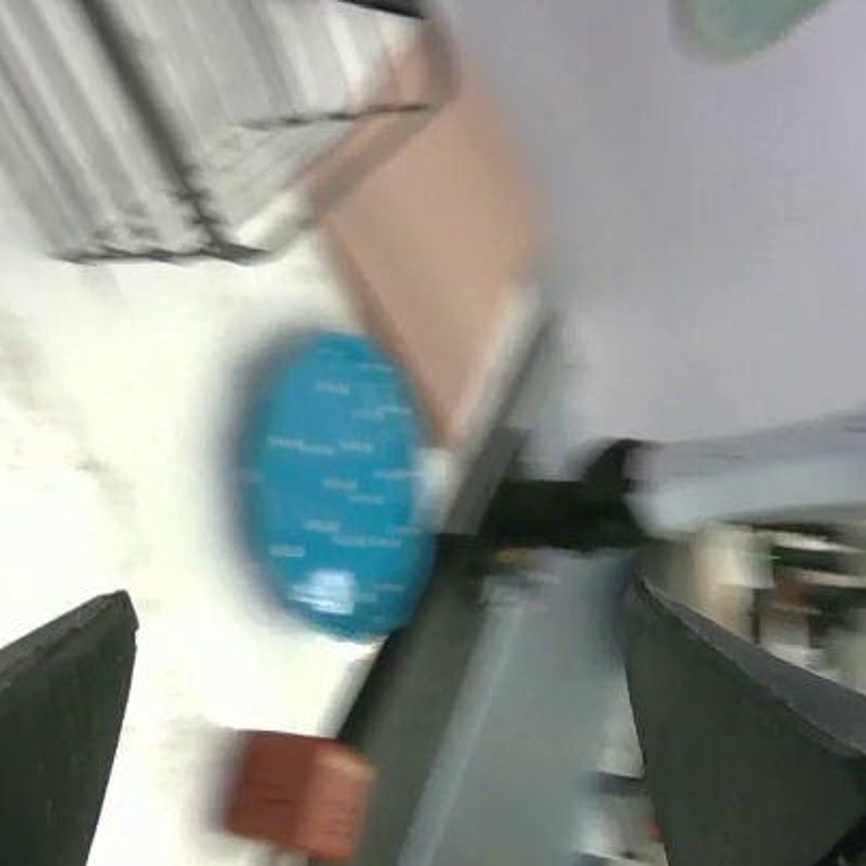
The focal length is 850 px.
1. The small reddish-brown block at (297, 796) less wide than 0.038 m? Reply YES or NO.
NO
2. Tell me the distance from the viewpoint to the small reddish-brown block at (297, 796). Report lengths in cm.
Measured from the camera, the small reddish-brown block at (297, 796) is 43.8 cm away.
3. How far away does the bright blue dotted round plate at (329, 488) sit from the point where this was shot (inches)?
The depth of the bright blue dotted round plate at (329, 488) is 21.2 in.
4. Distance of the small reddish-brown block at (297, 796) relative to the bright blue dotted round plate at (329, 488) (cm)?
The segment joining the bright blue dotted round plate at (329, 488) and the small reddish-brown block at (297, 796) has a length of 19.0 cm.
